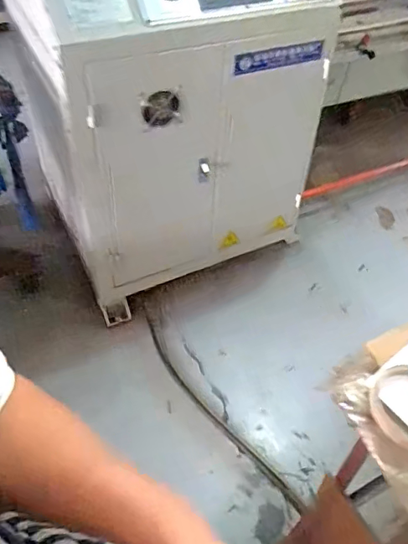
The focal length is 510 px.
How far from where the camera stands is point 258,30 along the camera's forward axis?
118.8 cm

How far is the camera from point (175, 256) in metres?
1.637

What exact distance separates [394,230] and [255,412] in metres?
1.037

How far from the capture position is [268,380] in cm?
163.5

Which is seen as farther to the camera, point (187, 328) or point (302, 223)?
point (302, 223)

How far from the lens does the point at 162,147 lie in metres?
1.345

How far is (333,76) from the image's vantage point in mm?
1805

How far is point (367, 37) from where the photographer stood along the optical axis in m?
1.656

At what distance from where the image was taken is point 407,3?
1.903m

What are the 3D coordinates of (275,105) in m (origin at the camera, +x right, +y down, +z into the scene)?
(0.196, -0.461, 1.365)

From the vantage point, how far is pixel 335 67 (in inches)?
68.62

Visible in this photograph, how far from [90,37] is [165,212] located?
0.550 m

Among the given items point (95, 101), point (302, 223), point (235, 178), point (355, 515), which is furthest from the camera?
point (302, 223)

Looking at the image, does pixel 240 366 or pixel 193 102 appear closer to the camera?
pixel 193 102

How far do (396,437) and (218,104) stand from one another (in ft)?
3.319

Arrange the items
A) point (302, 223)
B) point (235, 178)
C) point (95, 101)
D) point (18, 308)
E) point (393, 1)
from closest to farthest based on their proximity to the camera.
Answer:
1. point (95, 101)
2. point (235, 178)
3. point (18, 308)
4. point (393, 1)
5. point (302, 223)

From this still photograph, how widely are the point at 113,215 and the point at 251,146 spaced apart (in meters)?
0.452

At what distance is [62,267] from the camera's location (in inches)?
67.24

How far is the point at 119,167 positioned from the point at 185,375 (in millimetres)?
674

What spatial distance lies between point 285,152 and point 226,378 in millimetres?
727

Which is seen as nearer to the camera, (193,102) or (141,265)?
(193,102)

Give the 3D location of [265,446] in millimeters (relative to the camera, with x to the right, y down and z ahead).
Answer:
(182, 503, 1516)

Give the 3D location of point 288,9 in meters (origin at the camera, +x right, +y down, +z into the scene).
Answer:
(0.206, -0.643, 1.189)
